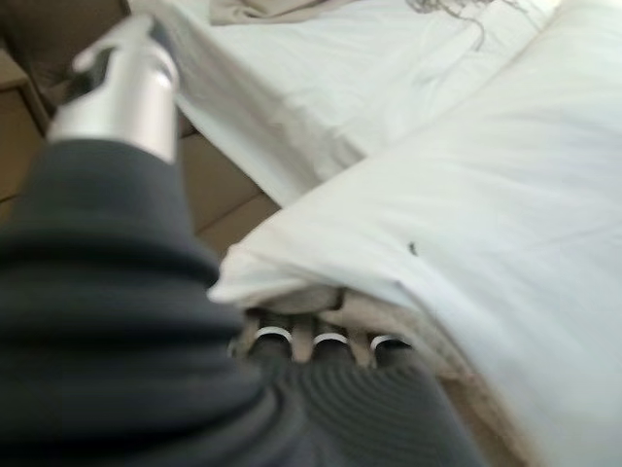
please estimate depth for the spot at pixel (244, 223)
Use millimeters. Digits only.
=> 468
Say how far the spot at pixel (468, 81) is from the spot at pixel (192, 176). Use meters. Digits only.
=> 0.446
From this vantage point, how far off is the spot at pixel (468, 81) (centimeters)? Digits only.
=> 41.5
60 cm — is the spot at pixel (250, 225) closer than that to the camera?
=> Yes
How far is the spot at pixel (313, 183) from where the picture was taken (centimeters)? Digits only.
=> 42.5
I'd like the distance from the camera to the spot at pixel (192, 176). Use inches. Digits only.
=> 19.8
